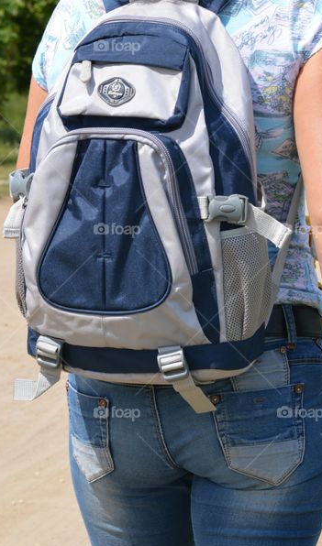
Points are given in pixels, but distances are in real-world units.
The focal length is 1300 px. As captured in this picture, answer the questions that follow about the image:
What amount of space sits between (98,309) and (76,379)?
8.8 inches

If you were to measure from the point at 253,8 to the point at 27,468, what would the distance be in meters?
3.58

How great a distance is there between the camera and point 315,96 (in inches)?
69.8

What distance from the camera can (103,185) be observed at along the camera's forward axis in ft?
5.69

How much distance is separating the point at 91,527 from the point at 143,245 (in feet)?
1.79

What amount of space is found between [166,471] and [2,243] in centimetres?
729

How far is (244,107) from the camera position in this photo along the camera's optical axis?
5.73 ft

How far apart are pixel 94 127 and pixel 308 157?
0.98 feet

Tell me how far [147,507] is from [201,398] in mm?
262

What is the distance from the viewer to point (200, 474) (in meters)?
1.87

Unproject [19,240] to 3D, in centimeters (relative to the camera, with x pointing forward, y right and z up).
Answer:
(188, -20, 5)

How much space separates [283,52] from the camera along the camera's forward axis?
70.0 inches

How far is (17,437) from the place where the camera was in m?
5.49

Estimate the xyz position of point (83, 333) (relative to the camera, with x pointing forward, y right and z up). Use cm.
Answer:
(178, -11, -8)

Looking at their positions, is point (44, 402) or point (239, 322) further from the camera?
point (44, 402)

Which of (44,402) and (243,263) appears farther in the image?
(44,402)

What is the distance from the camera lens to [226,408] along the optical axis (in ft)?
5.99

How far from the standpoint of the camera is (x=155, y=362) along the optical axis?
177cm

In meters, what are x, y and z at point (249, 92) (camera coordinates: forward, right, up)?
(1.76, 0.12, 0.25)

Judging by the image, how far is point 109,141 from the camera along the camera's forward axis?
173 centimetres

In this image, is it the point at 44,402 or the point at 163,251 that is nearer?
the point at 163,251
